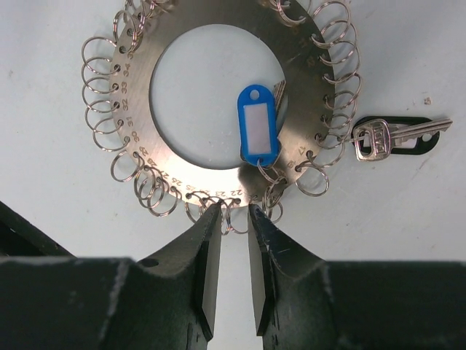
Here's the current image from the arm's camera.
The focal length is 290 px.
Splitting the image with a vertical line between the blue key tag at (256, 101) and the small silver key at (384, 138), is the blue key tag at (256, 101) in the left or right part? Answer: left
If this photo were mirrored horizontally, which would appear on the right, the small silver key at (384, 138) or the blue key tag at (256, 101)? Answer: the blue key tag
